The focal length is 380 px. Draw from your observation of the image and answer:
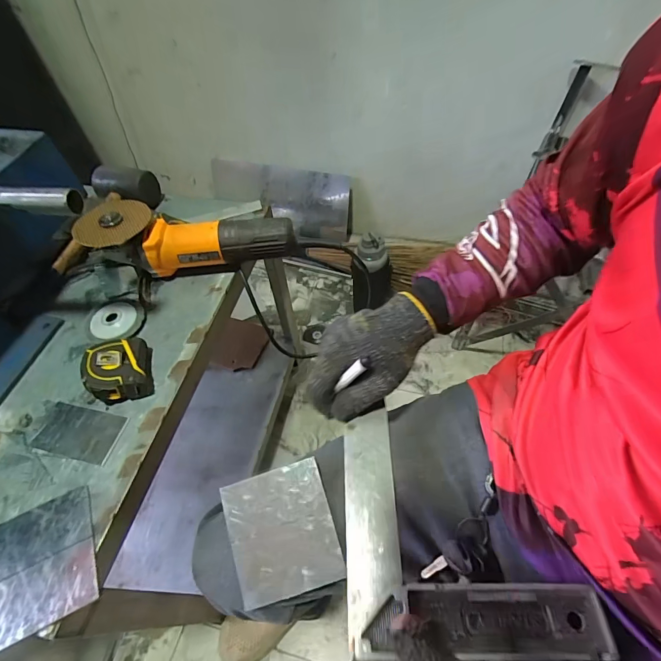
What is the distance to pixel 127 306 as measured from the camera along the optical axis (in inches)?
20.74

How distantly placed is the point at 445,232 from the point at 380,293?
352 mm

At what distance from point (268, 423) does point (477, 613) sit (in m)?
0.605

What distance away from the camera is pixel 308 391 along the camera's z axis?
370mm

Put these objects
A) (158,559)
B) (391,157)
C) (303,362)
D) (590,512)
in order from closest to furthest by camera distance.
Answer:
1. (590,512)
2. (158,559)
3. (303,362)
4. (391,157)

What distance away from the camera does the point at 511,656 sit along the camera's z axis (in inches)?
10.51

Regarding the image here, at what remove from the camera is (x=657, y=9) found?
0.776 meters

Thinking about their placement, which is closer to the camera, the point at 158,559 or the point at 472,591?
the point at 472,591

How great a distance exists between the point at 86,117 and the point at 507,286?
56.79 inches

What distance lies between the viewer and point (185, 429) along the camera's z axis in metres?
0.852

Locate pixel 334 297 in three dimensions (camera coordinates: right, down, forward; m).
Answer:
(0.012, -0.105, 1.225)

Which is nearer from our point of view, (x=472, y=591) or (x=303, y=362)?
(x=472, y=591)

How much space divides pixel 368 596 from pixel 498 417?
0.204 m

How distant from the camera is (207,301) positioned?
541 mm

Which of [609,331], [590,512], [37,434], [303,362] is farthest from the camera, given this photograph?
[303,362]

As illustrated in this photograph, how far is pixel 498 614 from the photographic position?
286 mm

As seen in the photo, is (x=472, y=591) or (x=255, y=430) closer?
(x=472, y=591)

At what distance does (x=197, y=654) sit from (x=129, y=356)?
642 mm

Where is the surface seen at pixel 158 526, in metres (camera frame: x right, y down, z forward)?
(-0.330, 0.377, 0.735)

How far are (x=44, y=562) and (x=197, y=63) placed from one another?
112.3cm

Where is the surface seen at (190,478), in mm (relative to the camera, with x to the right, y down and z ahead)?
(-287, 304, 783)

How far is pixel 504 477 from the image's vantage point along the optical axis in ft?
1.150

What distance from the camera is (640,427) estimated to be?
24.6 cm
